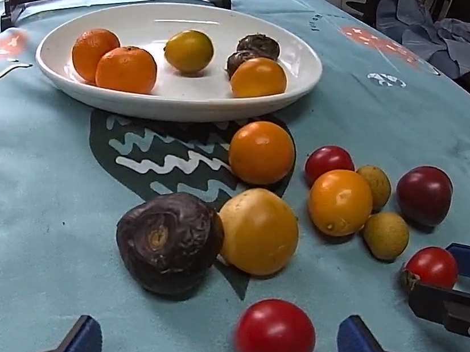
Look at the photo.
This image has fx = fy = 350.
Q: If the orange fruit @ (261, 152) slid steadily rightward across the picture while the wrinkled dark fruit @ (172, 236) stayed put, would their side-to-side gap shrink at first?
A: no
Q: If you ran np.fliplr on the photo, which side would the yellow fruit @ (384, 231) appear on, right or left?
A: left
Q: From the camera's view, can you rule out the orange fruit @ (261, 152) being to the left of the yellow fruit @ (384, 231)?
A: no
